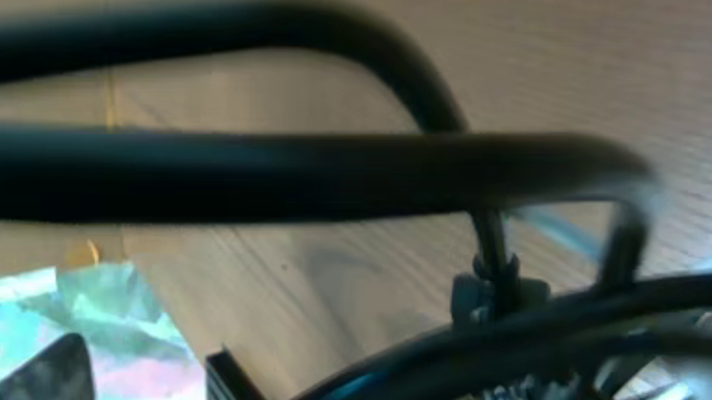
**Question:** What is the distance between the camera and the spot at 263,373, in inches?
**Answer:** 20.7

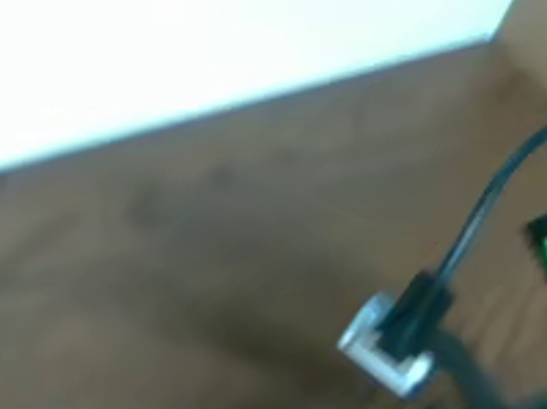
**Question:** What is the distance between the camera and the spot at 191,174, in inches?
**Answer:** 32.0

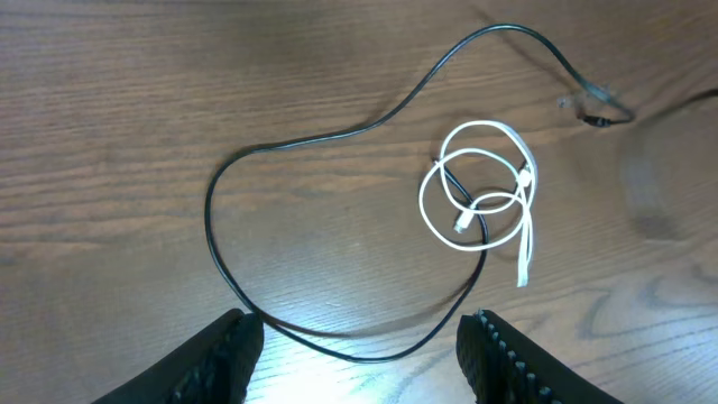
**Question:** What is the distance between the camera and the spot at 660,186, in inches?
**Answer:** 17.0

